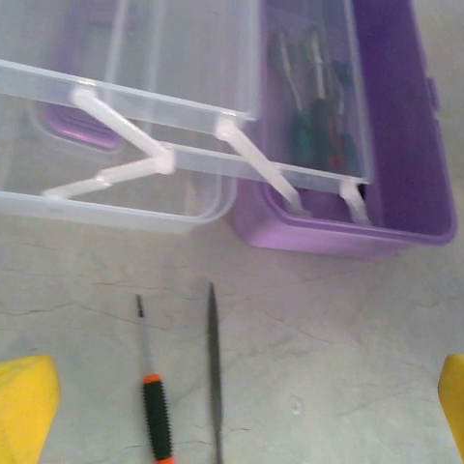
<question>If a spotlight crossed the photo starting at the left edge, would it light the purple case located at (409, 200) before or after lighting the centre?
Options: after | before</question>
<answer>after</answer>
<question>Would shoving the small screwdriver located at (156, 406) leftward bring it closer to the middle of the picture?
Options: yes | no</question>
<answer>no</answer>
<question>From the camera's view, which way, right or left, would the small screwdriver located at (156, 406) need to slide to meet the gripper?
Options: right | left</question>
<answer>right</answer>
<question>Counting pixel columns from the left edge, does the purple case located at (409, 200) come after the middle column?
Options: no | yes</question>
<answer>yes</answer>
